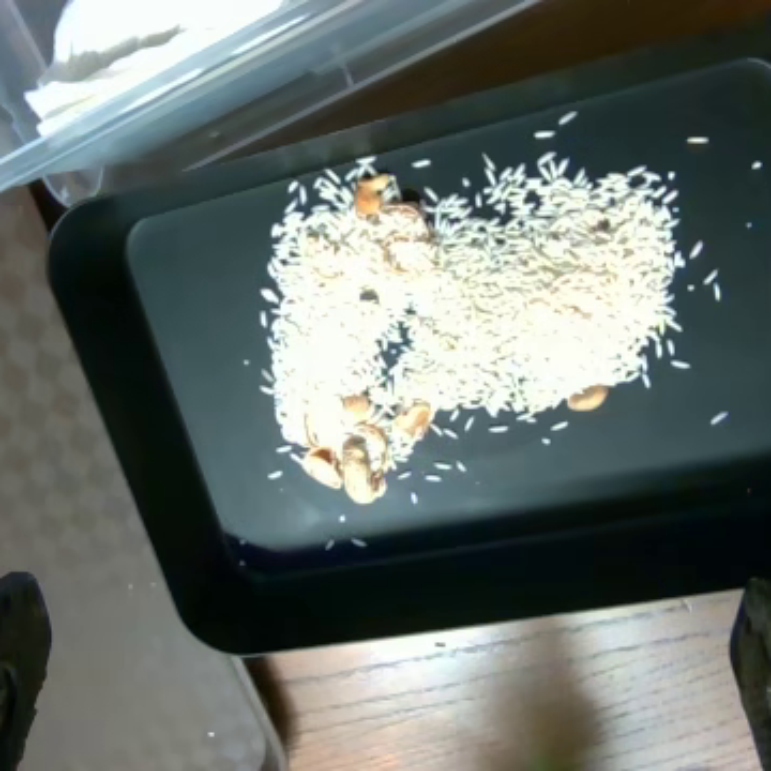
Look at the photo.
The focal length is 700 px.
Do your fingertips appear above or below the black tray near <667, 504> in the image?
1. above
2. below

2. below

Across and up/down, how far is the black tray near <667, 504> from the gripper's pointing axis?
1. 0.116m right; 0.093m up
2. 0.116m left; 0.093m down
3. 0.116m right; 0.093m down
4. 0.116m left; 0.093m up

3. 0.116m right; 0.093m down

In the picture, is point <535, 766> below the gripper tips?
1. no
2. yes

2. yes

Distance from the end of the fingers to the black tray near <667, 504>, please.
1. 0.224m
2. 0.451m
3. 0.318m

1. 0.224m

